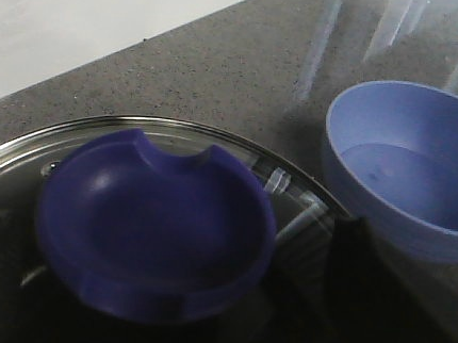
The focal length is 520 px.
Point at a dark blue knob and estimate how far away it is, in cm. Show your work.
Pixel: (157, 225)
Opposite edges: (39, 204), (272, 255)
Size in the image = sqrt((272 - 39)^2 + (255 - 204)^2) = 239 px
True size: about 6.0 cm
Depth = focal length * true size / size in the image = 520 * 6.0 / 239 = 13.1 cm
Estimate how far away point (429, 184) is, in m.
0.41
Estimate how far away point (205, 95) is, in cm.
47.8
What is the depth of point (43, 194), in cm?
13.7
